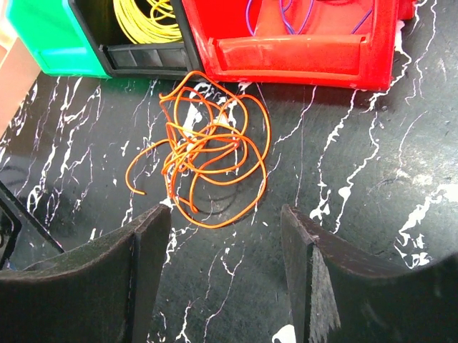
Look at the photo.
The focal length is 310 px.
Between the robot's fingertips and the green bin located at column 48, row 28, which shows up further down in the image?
The robot's fingertips
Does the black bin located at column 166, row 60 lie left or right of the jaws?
Left
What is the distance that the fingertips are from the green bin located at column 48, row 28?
32.1 centimeters
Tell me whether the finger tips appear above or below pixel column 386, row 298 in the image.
Above
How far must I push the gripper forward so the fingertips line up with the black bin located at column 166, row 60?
13.7 centimeters
